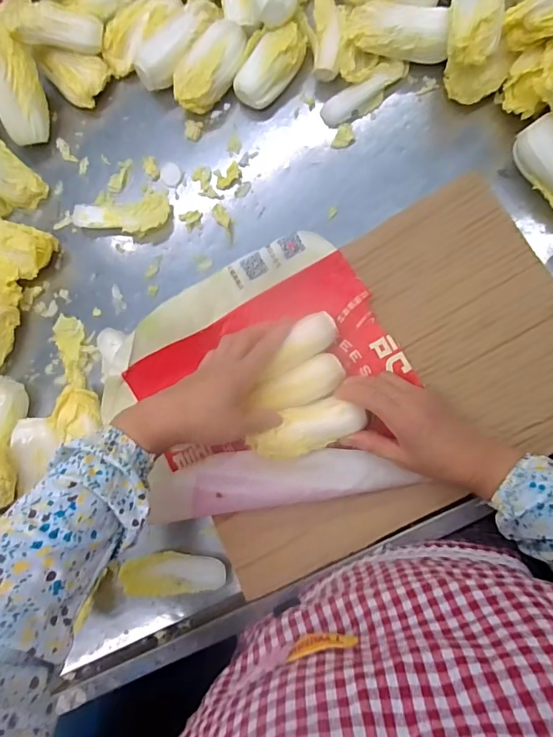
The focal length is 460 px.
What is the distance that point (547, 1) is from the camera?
422 mm

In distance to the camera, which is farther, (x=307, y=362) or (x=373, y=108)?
(x=373, y=108)

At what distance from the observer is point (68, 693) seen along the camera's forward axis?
457 mm

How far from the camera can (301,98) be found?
0.53 meters

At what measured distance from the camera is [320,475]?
43.2cm

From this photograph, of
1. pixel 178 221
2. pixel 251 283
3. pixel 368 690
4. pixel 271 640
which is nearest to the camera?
pixel 368 690

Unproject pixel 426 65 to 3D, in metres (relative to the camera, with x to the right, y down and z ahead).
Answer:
(0.167, -0.336, 0.506)

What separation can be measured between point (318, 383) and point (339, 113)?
12.25 inches

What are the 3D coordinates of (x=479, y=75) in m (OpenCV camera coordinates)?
(0.207, -0.300, 0.467)

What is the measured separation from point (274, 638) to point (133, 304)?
37.6 cm

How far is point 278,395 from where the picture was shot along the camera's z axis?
434mm

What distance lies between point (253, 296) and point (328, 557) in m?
0.27

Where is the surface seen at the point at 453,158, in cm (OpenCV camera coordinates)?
(19.8, -23.6, 51.2)

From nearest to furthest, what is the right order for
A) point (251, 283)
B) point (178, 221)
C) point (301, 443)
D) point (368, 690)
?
point (368, 690) < point (301, 443) < point (251, 283) < point (178, 221)

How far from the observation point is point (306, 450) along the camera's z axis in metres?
0.43

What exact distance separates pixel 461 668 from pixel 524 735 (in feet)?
0.11

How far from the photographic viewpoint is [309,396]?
1.436 feet

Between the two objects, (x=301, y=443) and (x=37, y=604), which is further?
(x=301, y=443)

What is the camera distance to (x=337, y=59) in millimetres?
495

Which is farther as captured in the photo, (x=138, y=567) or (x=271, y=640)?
(x=138, y=567)

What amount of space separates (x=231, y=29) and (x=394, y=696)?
616mm

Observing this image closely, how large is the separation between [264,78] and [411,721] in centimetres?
57.3
